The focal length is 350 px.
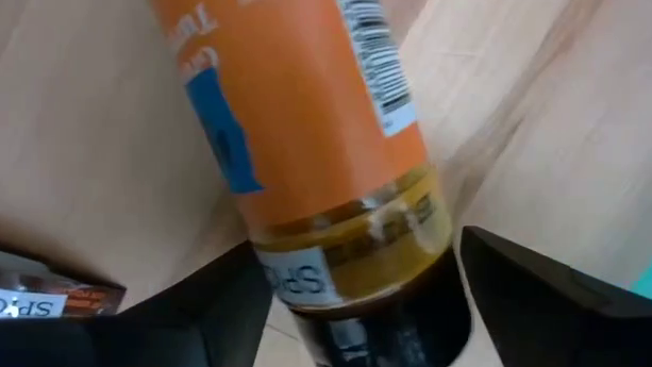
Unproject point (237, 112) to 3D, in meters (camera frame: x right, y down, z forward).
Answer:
(-0.017, -0.014, 0.068)

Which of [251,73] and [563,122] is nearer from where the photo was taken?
[251,73]

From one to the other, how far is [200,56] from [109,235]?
69mm

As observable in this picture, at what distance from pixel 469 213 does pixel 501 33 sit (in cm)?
5.6

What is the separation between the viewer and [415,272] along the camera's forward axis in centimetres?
7.2

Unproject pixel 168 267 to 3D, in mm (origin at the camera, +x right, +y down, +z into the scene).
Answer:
(-49, 26, 108)

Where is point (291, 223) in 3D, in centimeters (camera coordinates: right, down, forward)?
(-0.7, 0.8, 7.0)

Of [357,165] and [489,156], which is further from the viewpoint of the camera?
[489,156]

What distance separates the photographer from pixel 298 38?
64 millimetres

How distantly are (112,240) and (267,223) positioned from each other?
2.46 inches

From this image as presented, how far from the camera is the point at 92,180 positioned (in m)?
0.10

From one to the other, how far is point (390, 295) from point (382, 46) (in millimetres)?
52

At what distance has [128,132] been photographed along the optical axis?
0.10 meters

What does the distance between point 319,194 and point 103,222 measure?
0.248 ft

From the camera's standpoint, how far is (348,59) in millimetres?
67

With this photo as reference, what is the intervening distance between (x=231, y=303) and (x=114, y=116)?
0.218 feet

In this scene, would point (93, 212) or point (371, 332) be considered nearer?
point (371, 332)

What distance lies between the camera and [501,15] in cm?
10.2

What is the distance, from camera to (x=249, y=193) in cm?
7.3

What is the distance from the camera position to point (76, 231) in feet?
0.34

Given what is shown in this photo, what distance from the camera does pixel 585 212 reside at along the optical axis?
0.378 ft
